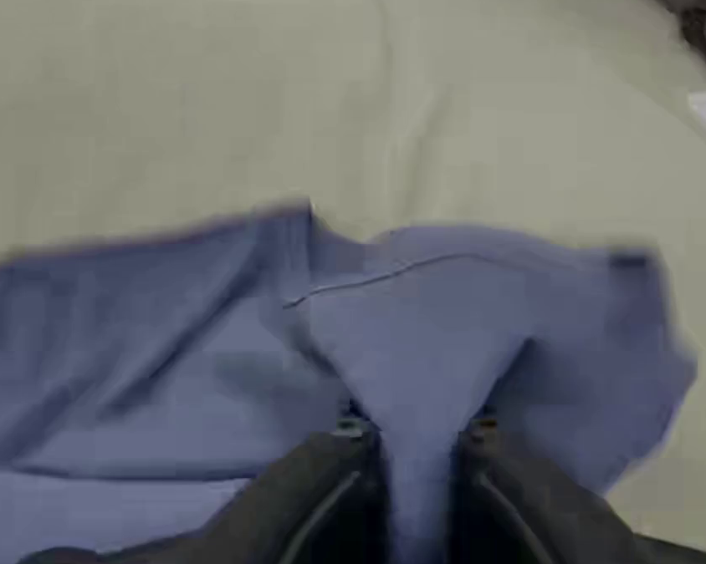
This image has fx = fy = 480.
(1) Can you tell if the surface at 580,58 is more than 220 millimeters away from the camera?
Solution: Yes.
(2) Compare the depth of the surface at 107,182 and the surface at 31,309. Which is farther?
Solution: The surface at 107,182.
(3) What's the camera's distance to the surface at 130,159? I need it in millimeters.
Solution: 261 millimeters.
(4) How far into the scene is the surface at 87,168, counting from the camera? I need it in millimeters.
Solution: 253 millimeters.
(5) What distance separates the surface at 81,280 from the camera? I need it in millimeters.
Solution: 209 millimeters.
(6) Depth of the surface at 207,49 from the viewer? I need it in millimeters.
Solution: 341 millimeters.
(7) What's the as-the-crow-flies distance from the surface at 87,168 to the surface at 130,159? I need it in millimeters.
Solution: 28 millimeters.
